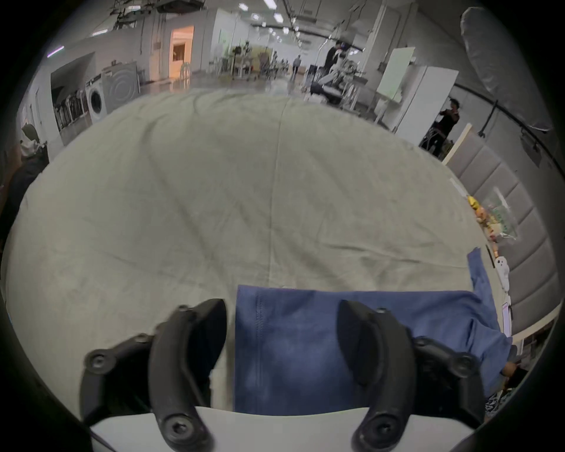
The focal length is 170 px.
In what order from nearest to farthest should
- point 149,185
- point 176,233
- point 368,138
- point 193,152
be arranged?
1. point 176,233
2. point 149,185
3. point 193,152
4. point 368,138

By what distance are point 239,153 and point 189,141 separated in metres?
0.10

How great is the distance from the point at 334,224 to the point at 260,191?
0.09m

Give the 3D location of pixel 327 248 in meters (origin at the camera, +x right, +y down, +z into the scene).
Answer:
(0.044, 0.022, 0.161)

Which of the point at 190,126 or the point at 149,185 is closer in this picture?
the point at 149,185

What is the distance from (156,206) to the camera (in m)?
0.15

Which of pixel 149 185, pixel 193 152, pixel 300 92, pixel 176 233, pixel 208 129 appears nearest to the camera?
pixel 176 233

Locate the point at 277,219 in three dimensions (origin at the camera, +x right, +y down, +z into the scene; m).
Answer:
(-0.005, -0.007, 0.170)

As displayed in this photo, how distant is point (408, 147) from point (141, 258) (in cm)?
90.5

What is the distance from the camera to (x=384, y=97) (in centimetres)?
244.9

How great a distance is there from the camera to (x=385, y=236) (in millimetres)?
191

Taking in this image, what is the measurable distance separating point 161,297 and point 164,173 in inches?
6.24

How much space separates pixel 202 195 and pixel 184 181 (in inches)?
1.50

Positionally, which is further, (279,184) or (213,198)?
(279,184)

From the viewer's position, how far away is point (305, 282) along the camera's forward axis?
0.448ft

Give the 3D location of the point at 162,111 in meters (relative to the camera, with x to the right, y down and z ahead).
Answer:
(-0.342, -0.329, 0.320)

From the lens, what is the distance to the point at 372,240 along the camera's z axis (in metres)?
0.18

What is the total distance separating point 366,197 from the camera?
231 millimetres

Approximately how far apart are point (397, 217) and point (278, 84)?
4.98 meters

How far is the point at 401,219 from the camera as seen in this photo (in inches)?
8.73

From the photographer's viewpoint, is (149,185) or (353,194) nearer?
(149,185)

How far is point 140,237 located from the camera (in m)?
0.12

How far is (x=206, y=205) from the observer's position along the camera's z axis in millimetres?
162
